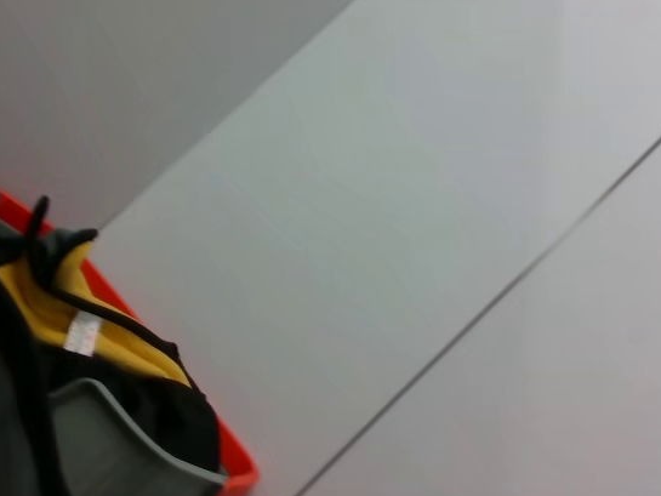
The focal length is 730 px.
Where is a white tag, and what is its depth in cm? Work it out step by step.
Position in the image: (85, 326)
Edges: (77, 352), (89, 314)
Size in pixels = √((89 - 77)² + (352 - 314)²) = 40 px
Actual size ≈ 3.0 cm
Distance = focal length · actual size / size in pixels = 730 · 3.0 / 40 = 54.8 cm
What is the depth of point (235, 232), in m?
0.781
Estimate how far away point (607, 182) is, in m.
0.675
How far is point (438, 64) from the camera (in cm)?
79.0
